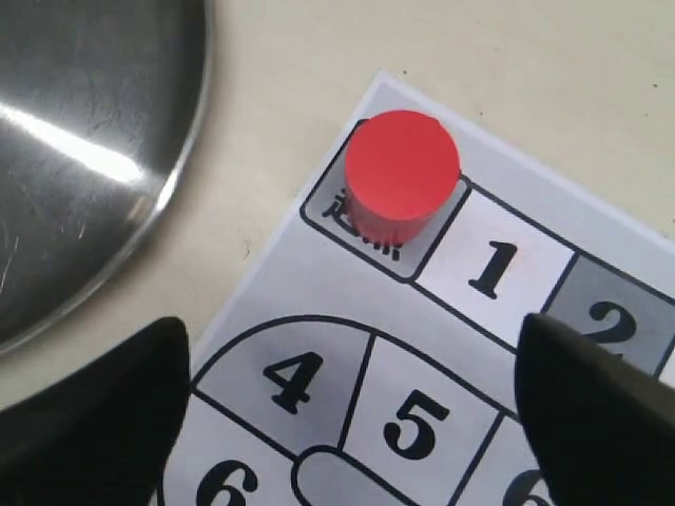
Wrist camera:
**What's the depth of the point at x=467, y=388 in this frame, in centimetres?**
Around 19.5 centimetres.

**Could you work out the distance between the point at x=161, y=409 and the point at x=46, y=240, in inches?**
The distance is about 5.2 inches.

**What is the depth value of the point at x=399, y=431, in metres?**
Around 0.193 metres.

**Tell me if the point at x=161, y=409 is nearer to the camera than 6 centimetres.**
nope

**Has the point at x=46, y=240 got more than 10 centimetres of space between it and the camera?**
yep

